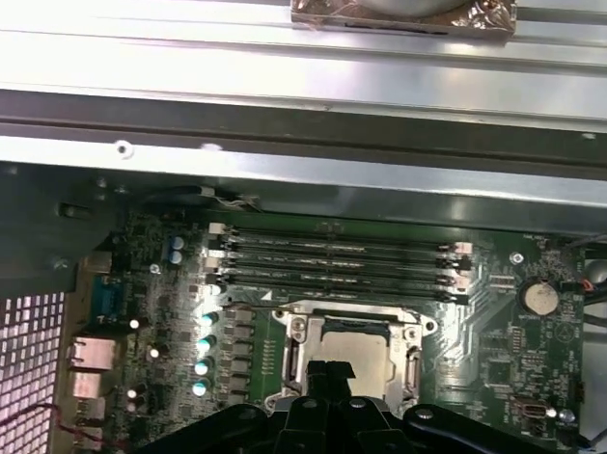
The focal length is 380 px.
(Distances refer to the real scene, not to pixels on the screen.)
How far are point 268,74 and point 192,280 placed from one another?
156 mm

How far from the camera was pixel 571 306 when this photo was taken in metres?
0.241

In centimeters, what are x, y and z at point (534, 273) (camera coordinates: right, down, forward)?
(14.8, 3.0, 24.3)

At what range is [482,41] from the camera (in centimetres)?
28.0

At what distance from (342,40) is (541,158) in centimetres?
22.3

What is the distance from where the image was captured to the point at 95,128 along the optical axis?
0.327 feet

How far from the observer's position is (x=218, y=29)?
0.280 metres

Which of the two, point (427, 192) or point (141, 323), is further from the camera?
point (141, 323)

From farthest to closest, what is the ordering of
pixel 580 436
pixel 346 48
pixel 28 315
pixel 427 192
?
pixel 346 48 → pixel 580 436 → pixel 28 315 → pixel 427 192

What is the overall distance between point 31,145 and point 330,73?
221mm

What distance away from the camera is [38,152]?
3.94 inches

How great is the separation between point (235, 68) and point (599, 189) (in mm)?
244

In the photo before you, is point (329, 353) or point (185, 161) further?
point (329, 353)

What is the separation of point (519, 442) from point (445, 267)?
15.0cm

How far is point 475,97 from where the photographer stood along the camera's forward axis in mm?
276

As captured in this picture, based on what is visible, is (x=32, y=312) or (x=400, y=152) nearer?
(x=400, y=152)

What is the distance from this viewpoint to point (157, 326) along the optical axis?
24.5 centimetres

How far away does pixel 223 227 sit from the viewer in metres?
0.232

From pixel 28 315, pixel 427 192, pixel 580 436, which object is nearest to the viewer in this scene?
pixel 427 192

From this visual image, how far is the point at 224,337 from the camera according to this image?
0.243 meters

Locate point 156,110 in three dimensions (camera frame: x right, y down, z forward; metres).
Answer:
(-0.038, -0.030, 0.099)

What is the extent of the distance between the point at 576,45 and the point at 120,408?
0.398 m

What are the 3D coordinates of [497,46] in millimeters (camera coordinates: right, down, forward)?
(142, -132, 279)
